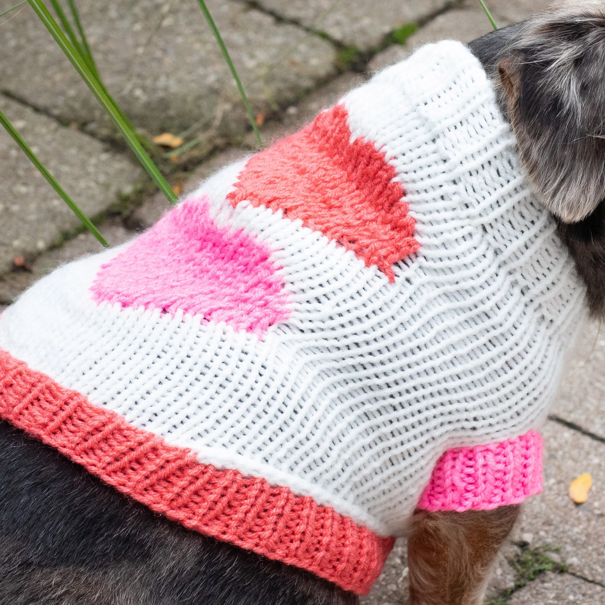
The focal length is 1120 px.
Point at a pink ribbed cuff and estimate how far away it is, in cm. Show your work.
Pixel: (485, 475)
Edges: (420, 496), (541, 458)
Span in the image = √((541 − 420)² + (496 − 458)²) = 127 px
Real span ≈ 6.3 cm
Depth = focal length × real span / span in the image = 1120 × 6.3 / 127 = 55.6 cm
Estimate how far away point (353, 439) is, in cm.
54.5
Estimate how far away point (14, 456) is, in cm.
52.0
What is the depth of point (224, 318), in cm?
52.7
